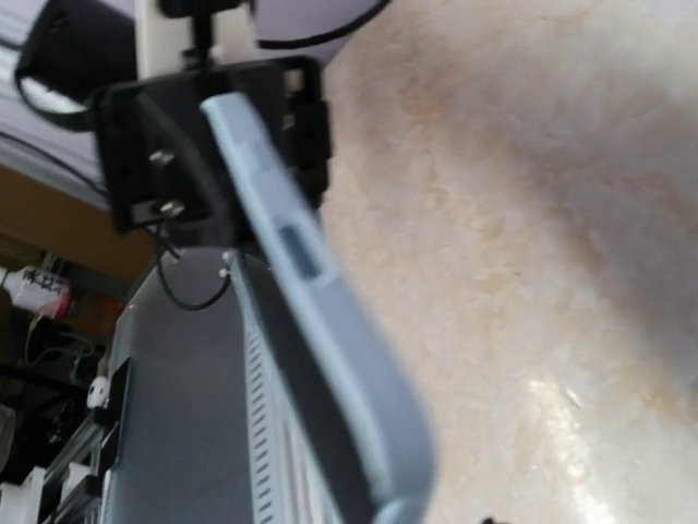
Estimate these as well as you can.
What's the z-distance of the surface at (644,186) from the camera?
10.4 inches.
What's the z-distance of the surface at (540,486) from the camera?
9.7 inches.
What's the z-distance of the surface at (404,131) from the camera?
18.1 inches.
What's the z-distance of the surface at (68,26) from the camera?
9.7 inches.
